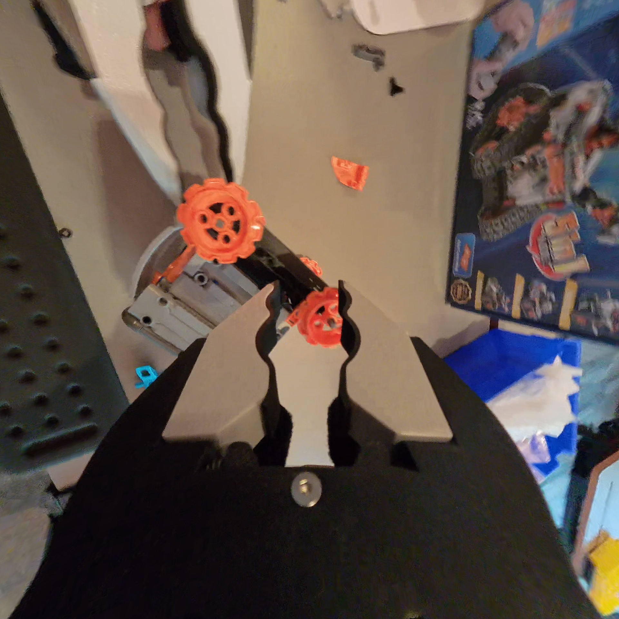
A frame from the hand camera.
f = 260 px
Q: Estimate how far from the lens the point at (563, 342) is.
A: Around 33.7cm
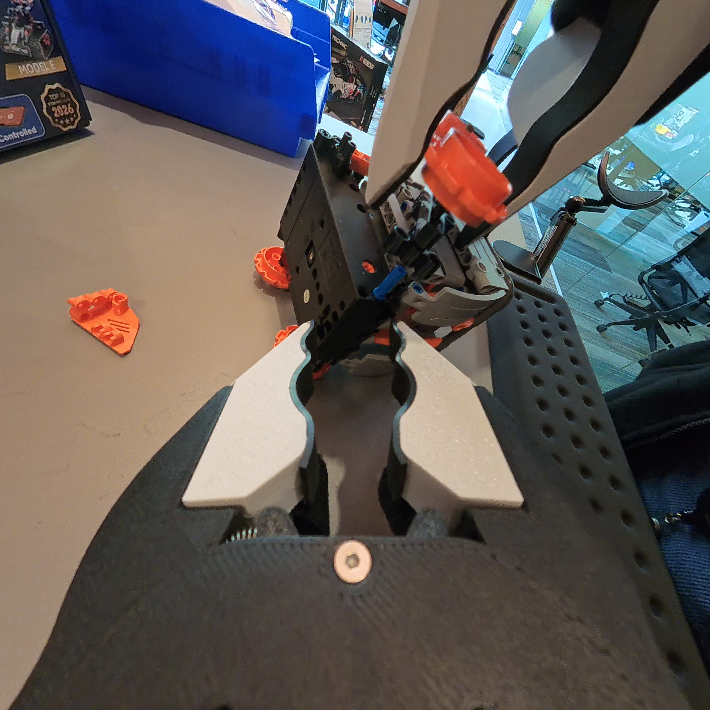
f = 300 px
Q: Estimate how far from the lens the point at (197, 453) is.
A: Around 7.2cm
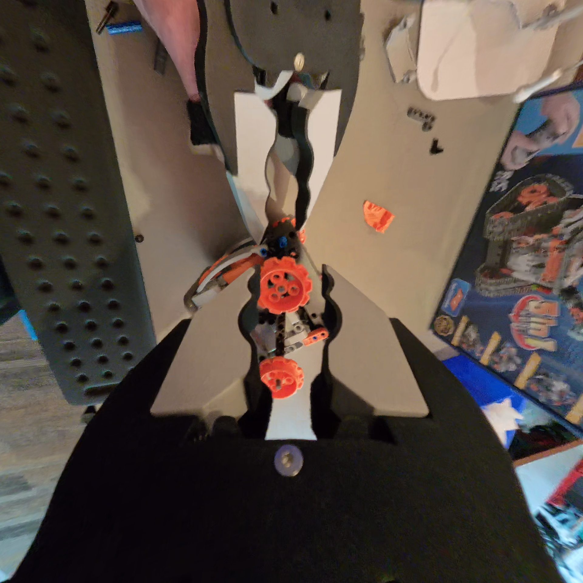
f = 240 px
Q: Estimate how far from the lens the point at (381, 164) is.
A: Around 27.5cm
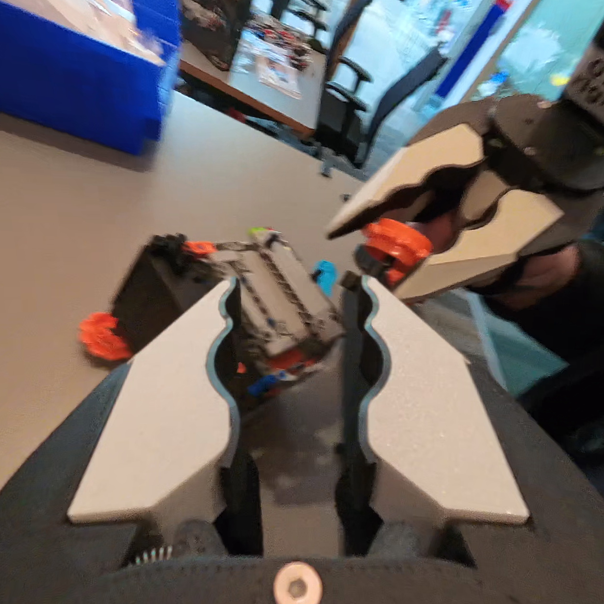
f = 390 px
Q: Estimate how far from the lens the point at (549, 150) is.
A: Around 20.6cm
